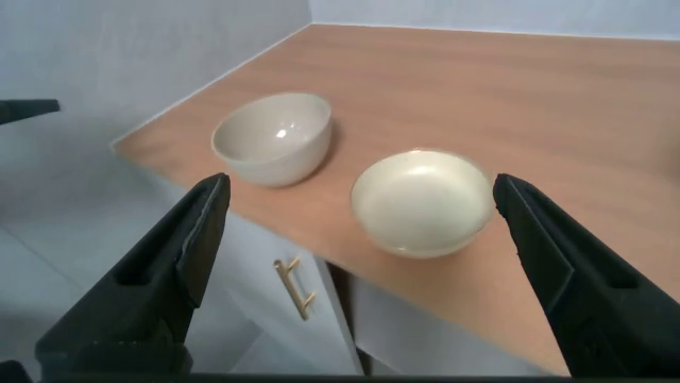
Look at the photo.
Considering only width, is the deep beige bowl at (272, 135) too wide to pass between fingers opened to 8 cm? yes
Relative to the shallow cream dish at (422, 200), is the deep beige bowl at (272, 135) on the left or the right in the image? left
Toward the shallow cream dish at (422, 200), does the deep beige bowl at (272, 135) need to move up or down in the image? down
